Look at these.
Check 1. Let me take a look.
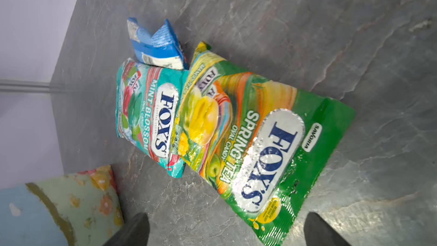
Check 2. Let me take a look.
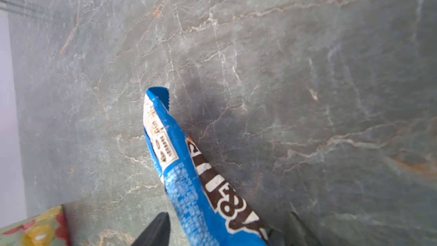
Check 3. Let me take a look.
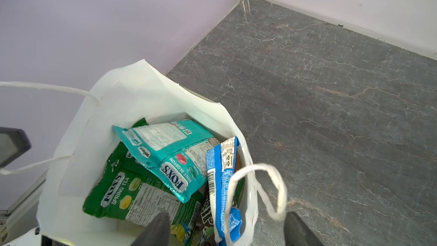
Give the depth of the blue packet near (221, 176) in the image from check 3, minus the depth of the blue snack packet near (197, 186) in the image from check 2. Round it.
12 centimetres.
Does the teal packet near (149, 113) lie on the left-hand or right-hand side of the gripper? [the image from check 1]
Left.
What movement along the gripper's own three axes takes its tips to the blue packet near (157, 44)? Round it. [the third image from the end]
8 centimetres to the left, 7 centimetres up and 17 centimetres forward.
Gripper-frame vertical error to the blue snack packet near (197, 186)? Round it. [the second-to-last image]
2 centimetres up.
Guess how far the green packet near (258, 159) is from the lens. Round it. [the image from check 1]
About 16 centimetres.
